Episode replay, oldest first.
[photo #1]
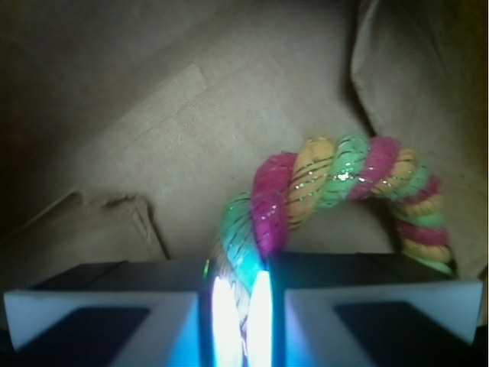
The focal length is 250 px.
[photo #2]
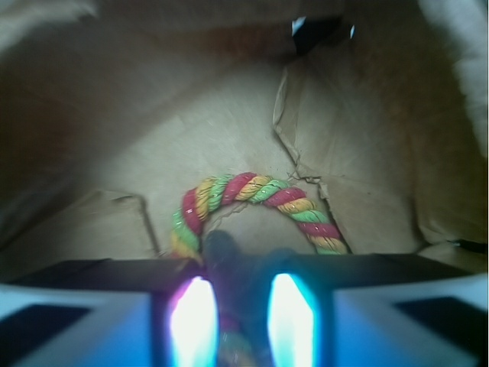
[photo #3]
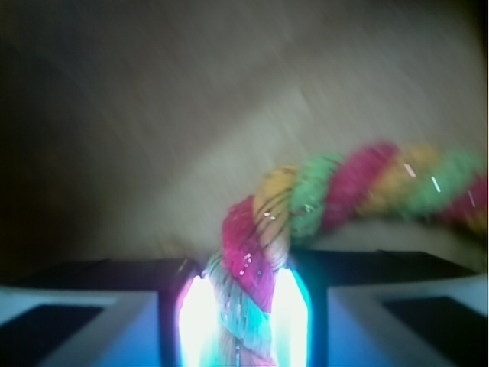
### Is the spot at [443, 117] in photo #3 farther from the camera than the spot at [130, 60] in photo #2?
No.

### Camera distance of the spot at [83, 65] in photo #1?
8.1 cm.

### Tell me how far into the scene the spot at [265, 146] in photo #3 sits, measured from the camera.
6.9 cm.

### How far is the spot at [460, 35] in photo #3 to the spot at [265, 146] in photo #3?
7.0 cm.

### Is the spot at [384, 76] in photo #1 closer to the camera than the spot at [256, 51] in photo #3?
No.

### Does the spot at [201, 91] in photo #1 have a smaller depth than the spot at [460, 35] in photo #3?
No.

